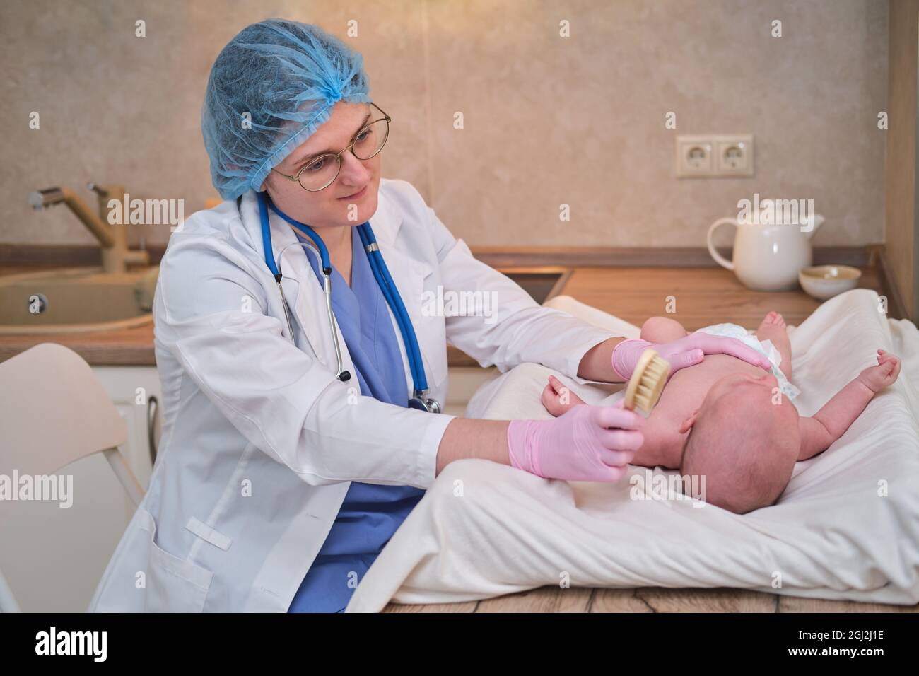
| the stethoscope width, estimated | 0.16 m |
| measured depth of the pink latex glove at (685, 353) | 1.73 m |
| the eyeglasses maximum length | 0.13 m |
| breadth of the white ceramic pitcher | 0.17 m |
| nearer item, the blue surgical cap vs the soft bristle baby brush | the soft bristle baby brush |
